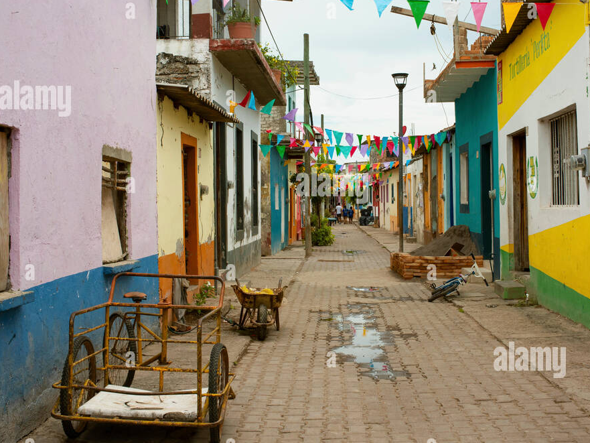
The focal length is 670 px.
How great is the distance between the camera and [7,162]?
473 centimetres

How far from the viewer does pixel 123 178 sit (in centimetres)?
751

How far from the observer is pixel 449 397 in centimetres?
571

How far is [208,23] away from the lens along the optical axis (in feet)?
38.9

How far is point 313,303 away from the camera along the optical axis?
1150cm

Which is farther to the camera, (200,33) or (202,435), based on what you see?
(200,33)

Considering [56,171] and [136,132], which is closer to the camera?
[56,171]

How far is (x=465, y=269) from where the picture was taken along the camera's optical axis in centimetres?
1279

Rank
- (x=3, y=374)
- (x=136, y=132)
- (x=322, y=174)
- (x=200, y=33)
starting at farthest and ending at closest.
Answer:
(x=322, y=174)
(x=200, y=33)
(x=136, y=132)
(x=3, y=374)

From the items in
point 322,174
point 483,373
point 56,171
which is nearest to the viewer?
point 56,171

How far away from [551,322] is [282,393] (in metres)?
4.56

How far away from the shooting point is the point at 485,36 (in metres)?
14.6

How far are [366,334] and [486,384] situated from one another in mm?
2774

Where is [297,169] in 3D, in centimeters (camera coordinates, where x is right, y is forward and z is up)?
(11, 3132, 245)

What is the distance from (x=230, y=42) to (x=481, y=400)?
8.06 metres

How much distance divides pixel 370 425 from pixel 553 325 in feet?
15.1

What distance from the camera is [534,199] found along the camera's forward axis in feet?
34.2

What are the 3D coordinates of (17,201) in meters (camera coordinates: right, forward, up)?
(-1.93, 4.78, 0.14)

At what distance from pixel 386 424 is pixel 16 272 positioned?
2888mm

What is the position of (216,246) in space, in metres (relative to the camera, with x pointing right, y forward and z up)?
(-1.52, 13.09, -0.49)

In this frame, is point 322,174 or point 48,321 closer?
point 48,321

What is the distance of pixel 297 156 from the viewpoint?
88.2ft

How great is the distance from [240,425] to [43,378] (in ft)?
4.98
